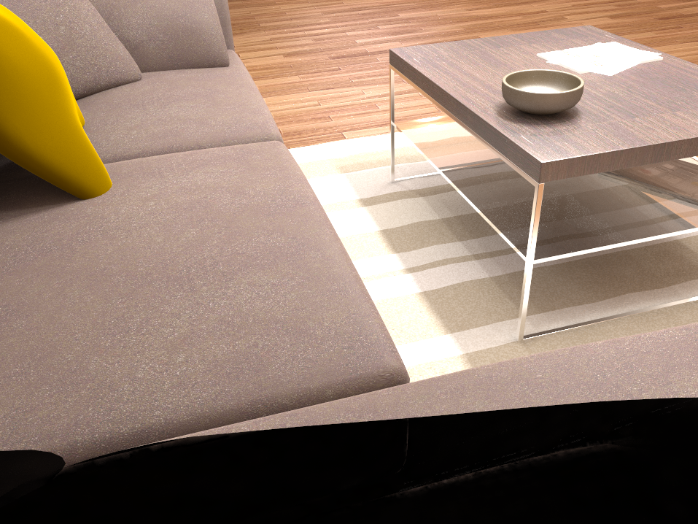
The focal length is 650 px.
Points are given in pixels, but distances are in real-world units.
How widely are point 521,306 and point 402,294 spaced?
1.36 ft

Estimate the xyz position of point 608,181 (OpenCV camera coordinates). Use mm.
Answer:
(833, -258, 2076)

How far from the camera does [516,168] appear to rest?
1.66 meters

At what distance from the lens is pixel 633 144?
1.60 m

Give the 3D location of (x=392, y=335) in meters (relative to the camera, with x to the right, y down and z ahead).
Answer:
(0.13, 0.21, 1.89)

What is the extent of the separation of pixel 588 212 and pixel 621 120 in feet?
0.96

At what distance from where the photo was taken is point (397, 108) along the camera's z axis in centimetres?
351

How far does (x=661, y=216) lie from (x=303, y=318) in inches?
50.8

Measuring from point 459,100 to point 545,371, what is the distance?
3.85 ft

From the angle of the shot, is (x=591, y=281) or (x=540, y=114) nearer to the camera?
(x=540, y=114)

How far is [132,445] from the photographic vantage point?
885 mm

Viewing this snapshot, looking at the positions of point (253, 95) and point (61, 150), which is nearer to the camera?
point (61, 150)

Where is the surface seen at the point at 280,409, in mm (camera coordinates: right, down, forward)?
(-98, 211, 928)

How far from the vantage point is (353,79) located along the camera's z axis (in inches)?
156

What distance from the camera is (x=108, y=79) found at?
6.70 ft

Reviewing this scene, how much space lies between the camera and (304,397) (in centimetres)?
94

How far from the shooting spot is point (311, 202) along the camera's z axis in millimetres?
1422

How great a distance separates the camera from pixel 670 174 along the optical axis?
6.78 feet

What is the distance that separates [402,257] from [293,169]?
2.51 ft

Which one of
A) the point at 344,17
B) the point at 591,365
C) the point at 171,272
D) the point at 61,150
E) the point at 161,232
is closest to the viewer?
the point at 591,365

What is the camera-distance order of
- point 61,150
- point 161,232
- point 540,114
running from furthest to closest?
point 540,114, point 61,150, point 161,232

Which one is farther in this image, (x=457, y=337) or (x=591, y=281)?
(x=591, y=281)

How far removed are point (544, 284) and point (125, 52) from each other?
1546 millimetres
